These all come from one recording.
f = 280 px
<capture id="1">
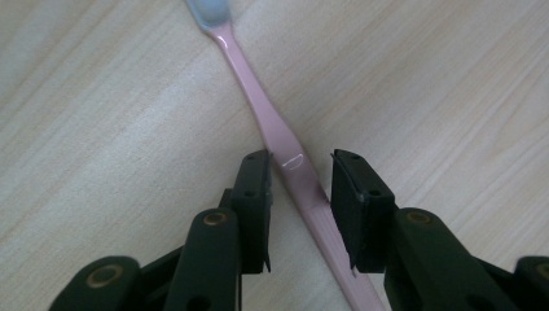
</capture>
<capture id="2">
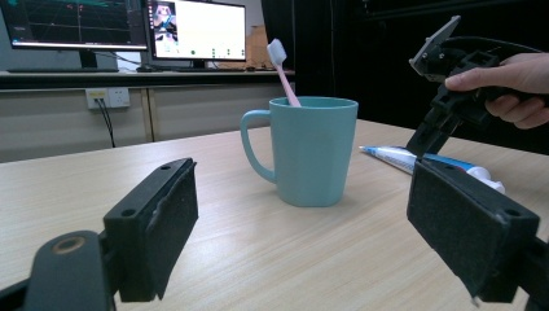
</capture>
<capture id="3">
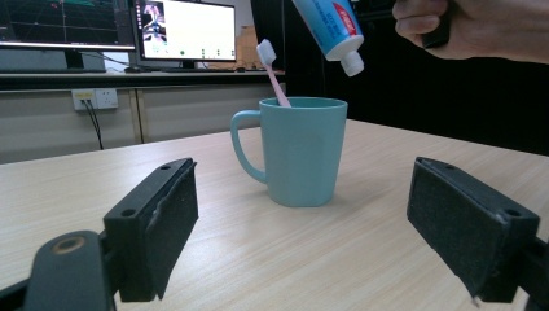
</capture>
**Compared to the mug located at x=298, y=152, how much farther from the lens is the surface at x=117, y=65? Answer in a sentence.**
The distance from the camera to the surface at x=117, y=65 exceeds that to the mug located at x=298, y=152 by 135.8 cm.

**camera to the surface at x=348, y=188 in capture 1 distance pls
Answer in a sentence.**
Relative to the camera, the surface at x=348, y=188 in capture 1 sits at a depth of 8.0 cm.

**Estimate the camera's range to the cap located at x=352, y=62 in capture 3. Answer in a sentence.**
The z-distance from the camera to the cap located at x=352, y=62 in capture 3 is 26.1 cm.

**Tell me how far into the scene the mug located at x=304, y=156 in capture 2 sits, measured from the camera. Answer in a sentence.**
The estimated depth of the mug located at x=304, y=156 in capture 2 from the camera is 25.9 cm.

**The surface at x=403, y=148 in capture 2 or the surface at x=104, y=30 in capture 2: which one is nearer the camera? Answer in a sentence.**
Of the surface at x=403, y=148 in capture 2 and the surface at x=104, y=30 in capture 2, the one in front from the camera's view is the surface at x=403, y=148 in capture 2.

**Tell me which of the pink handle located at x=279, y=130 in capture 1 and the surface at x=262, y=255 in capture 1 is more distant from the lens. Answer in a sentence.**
Of the pink handle located at x=279, y=130 in capture 1 and the surface at x=262, y=255 in capture 1, the camera is farther from the pink handle located at x=279, y=130 in capture 1.

